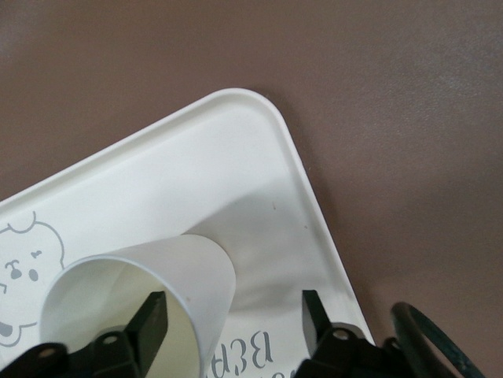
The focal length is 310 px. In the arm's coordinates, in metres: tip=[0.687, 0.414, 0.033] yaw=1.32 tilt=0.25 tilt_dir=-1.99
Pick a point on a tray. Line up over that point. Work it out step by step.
Tray: pixel (215, 172)
Where the gripper would land: (233, 301)
Gap right in the picture ≈ -0.020 m
Gap up in the picture ≈ 0.069 m
Picture right, in the arm's axes = (cos(yaw), sin(yaw)) = (cos(1.32), sin(1.32)) = (0.248, 0.969)
Picture up, in the arm's axes = (-sin(yaw), cos(yaw)) = (-0.969, 0.248)
Move = gap right × picture right + gap up × picture up = -0.020 × (0.248, 0.969) + 0.069 × (-0.969, 0.248) = (-0.072, -0.002) m
Target = tip + move = (0.687, 0.414) + (-0.072, -0.002) = (0.615, 0.412) m
Distance to move = √((-0.072)² + (-0.002)²) = 0.072 m
Lined up to begin with (within 0.02 m)? 0.072 ≥ 0.02, so no
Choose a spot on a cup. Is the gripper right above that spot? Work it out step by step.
Cup: pixel (98, 293)
Where the gripper would land: (233, 301)
Gap right in the picture ≈ -0.067 m
Gap up in the picture ≈ 0.008 m
Picture right, in the arm's axes = (cos(yaw), sin(yaw)) = (cos(1.32), sin(1.32)) = (0.248, 0.969)
Picture up, in the arm's axes = (-sin(yaw), cos(yaw)) = (-0.969, 0.248)
Move = gap right × picture right + gap up × picture up = -0.067 × (0.248, 0.969) + 0.008 × (-0.969, 0.248) = (-0.024, -0.063) m
Target = tip + move = (0.687, 0.414) + (-0.024, -0.063) = (0.663, 0.351) m
Distance to move = √((-0.024)² + (-0.063)²) = 0.067 m
Lined up (within 0.02 m)? 0.067 ≥ 0.02, so no
